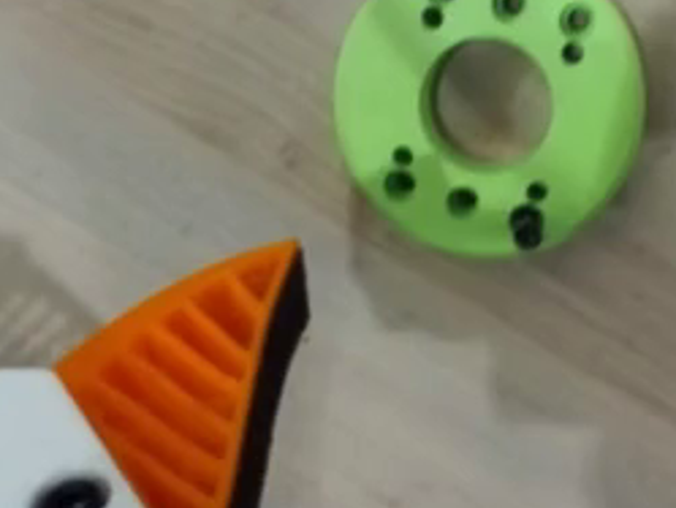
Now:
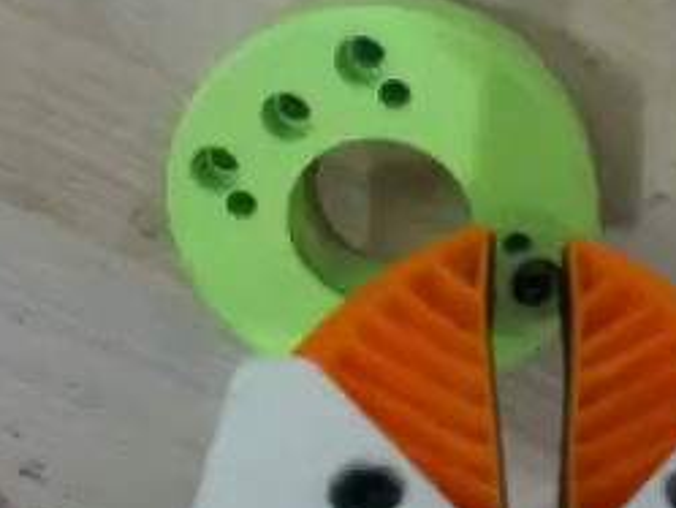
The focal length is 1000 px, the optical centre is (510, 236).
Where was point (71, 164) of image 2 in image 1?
[244, 107]
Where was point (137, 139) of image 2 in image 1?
[294, 90]
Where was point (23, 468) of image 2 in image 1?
hidden
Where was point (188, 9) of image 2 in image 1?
out of view
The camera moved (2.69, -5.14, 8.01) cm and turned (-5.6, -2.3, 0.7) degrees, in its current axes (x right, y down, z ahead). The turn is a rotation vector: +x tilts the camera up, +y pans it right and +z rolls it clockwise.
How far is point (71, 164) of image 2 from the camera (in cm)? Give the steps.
Same point in image 1: (244, 107)
Lens distortion: small
With the camera's turn undone = (244, 107) rotated by (5.6, 2.3, -0.7) degrees = (280, 11)
Disparity in x = 280 - 71 = 209 px
Pixels from centre = 280 - 510 = -230 px
Depth = (focal length * move right - pixels from centre * move ahead) / disparity = (1000 * 2.69 - (-230) * 8.01) / 209 = (2690 - (-1842.3)) / 209 = 4532.3 / 209 = 21.7 cm
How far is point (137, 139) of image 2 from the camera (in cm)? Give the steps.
Same point in image 1: (294, 90)
Lens distortion: small
With the camera's turn undone = (294, 90) rotated by (5.6, 2.3, -0.7) degrees = (330, -8)
Disparity in x = 330 - 137 = 193 px
Pixels from centre = 330 - 510 = -180 px
Depth = (focal length * move right - pixels from centre * move ahead) / disparity = (1000 * 2.69 - (-180) * 8.01) / 193 = (2690 - (-1441.8)) / 193 = 4131.8 / 193 = 21.4 cm
